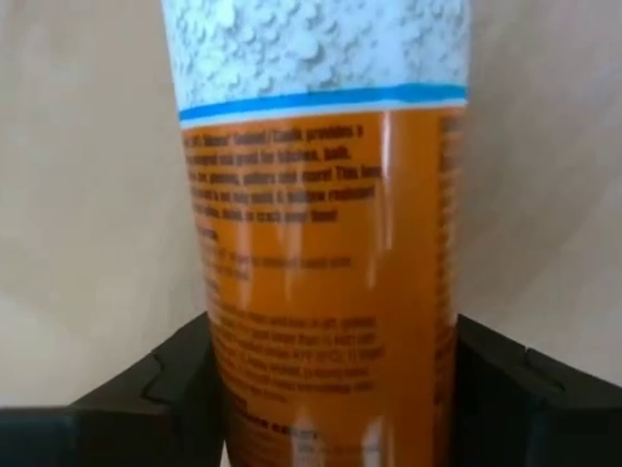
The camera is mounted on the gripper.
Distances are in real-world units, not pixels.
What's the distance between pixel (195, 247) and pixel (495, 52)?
As the crow flies, pixel (195, 247) to pixel (495, 52) is 8.4 centimeters.
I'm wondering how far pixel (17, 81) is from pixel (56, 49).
A straight line from pixel (56, 49) to pixel (17, 81) would be 1.4 centimeters long.
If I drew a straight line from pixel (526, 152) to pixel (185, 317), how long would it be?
Taking depth into account, pixel (526, 152) and pixel (185, 317) are 9.5 centimeters apart.
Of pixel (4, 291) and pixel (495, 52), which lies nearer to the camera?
Of the two, pixel (4, 291) and pixel (495, 52), the one nearest the camera is pixel (495, 52).
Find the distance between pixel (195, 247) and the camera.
Judging by eye, pixel (195, 247) is 11.1 centimeters from the camera.
